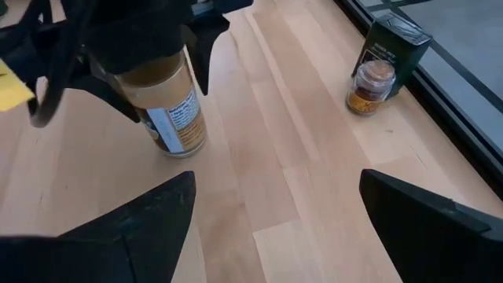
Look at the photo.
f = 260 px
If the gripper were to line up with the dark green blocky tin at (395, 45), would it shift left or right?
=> right
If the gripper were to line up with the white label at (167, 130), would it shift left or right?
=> left
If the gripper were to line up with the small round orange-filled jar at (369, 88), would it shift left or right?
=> right
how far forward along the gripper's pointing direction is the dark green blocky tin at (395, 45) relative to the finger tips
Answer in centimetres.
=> 18.8
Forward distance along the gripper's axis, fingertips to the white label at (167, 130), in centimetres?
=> 12.8
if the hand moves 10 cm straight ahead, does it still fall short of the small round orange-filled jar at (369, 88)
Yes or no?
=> yes
